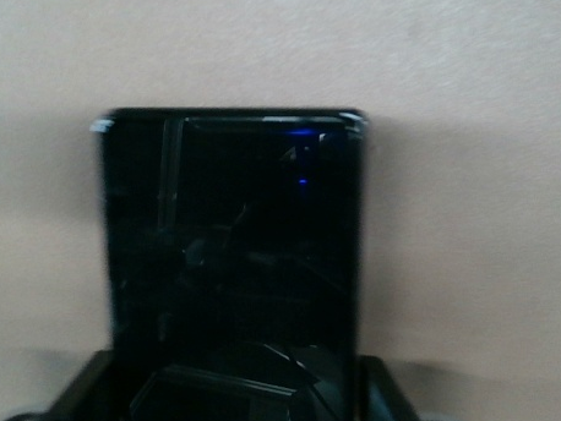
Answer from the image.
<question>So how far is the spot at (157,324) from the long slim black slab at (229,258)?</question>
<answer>about 2.9 centimeters</answer>
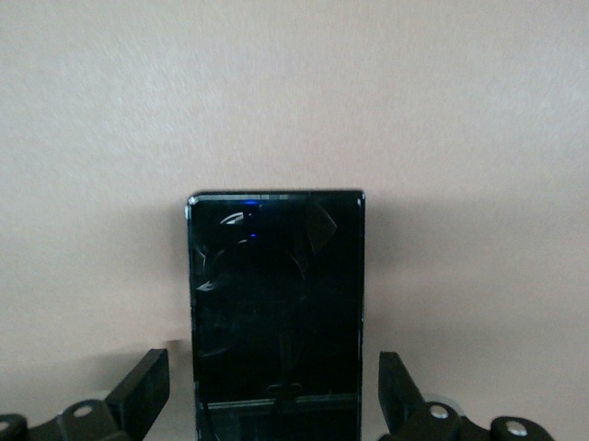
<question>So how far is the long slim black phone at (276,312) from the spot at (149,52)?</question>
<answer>about 11.2 centimeters</answer>
